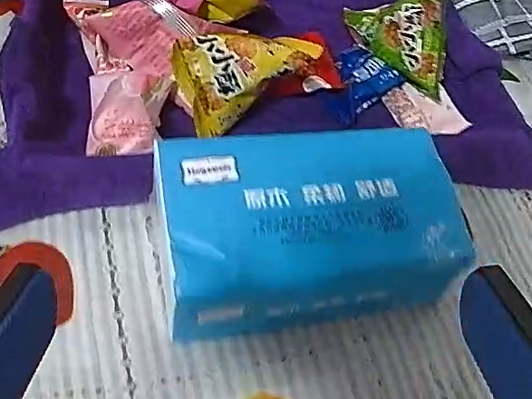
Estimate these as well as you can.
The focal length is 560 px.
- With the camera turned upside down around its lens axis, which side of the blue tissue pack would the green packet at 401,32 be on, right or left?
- Left.
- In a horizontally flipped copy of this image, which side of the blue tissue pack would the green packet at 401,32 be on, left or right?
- Left.
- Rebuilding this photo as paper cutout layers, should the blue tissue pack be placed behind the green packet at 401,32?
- No.
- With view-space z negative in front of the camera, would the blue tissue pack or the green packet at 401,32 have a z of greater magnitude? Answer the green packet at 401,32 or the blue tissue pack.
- The green packet.
